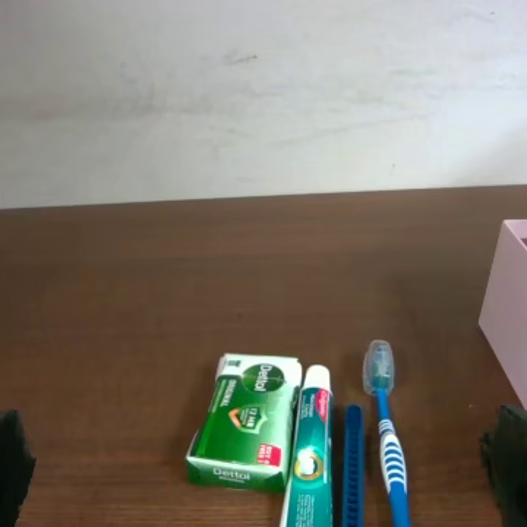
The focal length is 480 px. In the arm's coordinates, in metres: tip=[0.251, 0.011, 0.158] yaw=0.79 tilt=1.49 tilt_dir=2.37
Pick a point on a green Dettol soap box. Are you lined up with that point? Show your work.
Green Dettol soap box: at (242, 441)
Going straight down, the gripper lands: below the image
Gap right in the image ≈ -0.018 m
Gap up in the image ≈ 0.113 m
Image right, in the arm's axes = (cos(yaw), sin(yaw)) = (cos(0.79), sin(0.79)) = (0.704, 0.710)
Image up, in the arm's axes = (-sin(yaw), cos(yaw)) = (-0.710, 0.704)
Move = gap right × image right + gap up × image up = -0.018 × (0.704, 0.710) + 0.113 × (-0.710, 0.704) = (-0.093, 0.067) m
Goal = tip + move = (0.251, 0.011) + (-0.093, 0.067) = (0.158, 0.078) m
Length of the move = √((-0.093)² + 0.067²) = 0.115 m
Lined up (within 0.02 m)? 0.115 ≥ 0.02, so no
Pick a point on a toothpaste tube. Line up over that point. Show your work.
Toothpaste tube: at (308, 504)
Going straight down, the gripper lands: below the image
Gap right in the image ≈ 0.017 m
Gap up in the image ≈ 0.084 m
Image right, in the arm's axes = (cos(yaw), sin(yaw)) = (cos(0.79), sin(0.79)) = (0.704, 0.710)
Image up, in the arm's axes = (-sin(yaw), cos(yaw)) = (-0.710, 0.704)
Move = gap right × image right + gap up × image up = 0.017 × (0.704, 0.710) + 0.084 × (-0.710, 0.704) = (-0.048, 0.071) m
Goal = tip + move = (0.251, 0.011) + (-0.048, 0.071) = (0.203, 0.082) m
Length of the move = √((-0.048)² + 0.071²) = 0.086 m
Lined up before the move (within 0.02 m)? 0.086 ≥ 0.02, so no
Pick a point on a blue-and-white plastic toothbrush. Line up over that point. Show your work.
Blue-and-white plastic toothbrush: at (379, 359)
Going straight down, the gripper lands: below the image
Gap right in the image ≈ 0.073 m
Gap up in the image ≈ 0.182 m
Image right, in the arm's axes = (cos(yaw), sin(yaw)) = (cos(0.79), sin(0.79)) = (0.704, 0.710)
Image up, in the arm's axes = (-sin(yaw), cos(yaw)) = (-0.710, 0.704)
Move = gap right × image right + gap up × image up = 0.073 × (0.704, 0.710) + 0.182 × (-0.710, 0.704) = (-0.078, 0.180) m
Goal = tip + move = (0.251, 0.011) + (-0.078, 0.180) = (0.173, 0.191) m
Length of the move = √((-0.078)² + 0.180²) = 0.196 m
Lined up before the move (within 0.02 m)? 0.196 ≥ 0.02, so no
